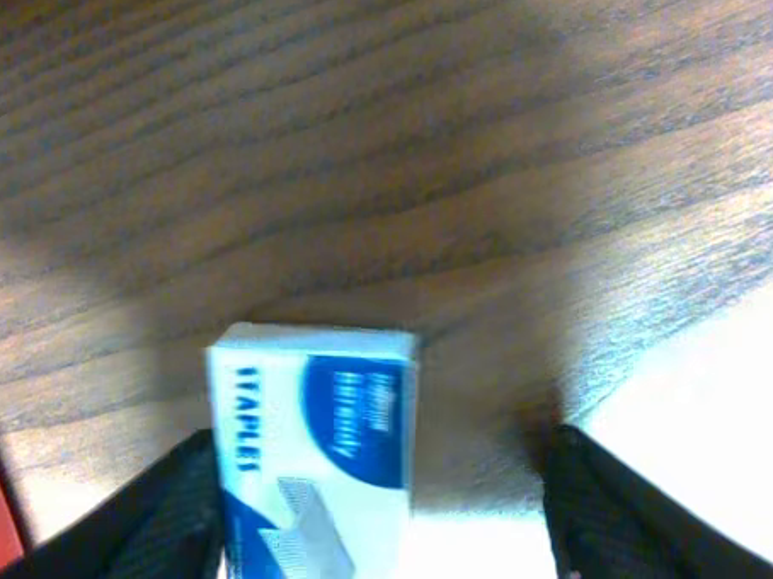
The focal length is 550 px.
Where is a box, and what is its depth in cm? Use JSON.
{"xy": [310, 384], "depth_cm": 7.6}
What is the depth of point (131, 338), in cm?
9.7
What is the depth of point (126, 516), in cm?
6.5
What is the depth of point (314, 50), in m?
0.09
